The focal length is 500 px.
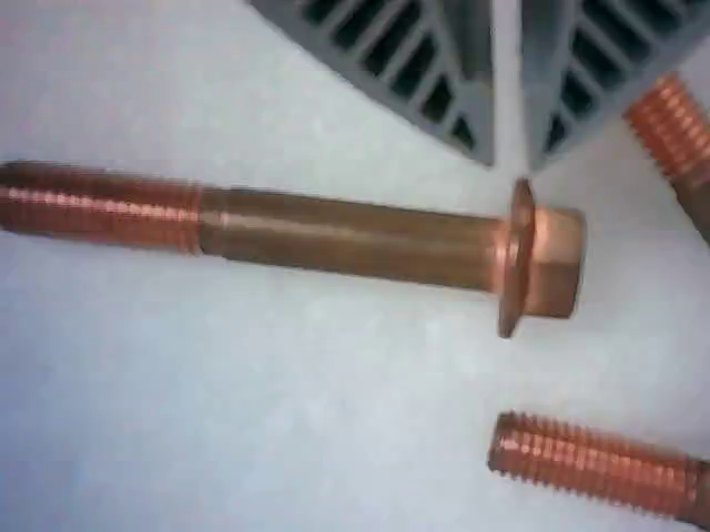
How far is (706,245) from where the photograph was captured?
0.514ft

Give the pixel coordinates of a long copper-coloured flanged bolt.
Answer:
[355,237]
